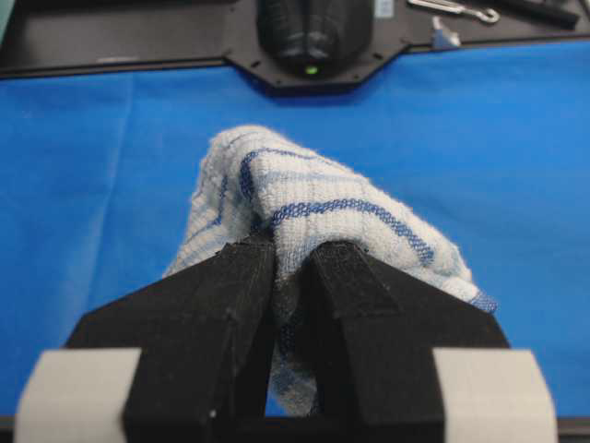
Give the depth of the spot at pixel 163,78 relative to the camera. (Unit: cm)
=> 64.1 centimetres
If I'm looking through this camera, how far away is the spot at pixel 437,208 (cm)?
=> 50.9 centimetres
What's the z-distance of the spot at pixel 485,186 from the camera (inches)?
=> 20.4 inches
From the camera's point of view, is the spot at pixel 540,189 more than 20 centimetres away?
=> yes
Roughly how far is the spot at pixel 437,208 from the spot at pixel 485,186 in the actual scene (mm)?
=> 50 millimetres
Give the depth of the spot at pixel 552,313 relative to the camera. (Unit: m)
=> 0.093 metres
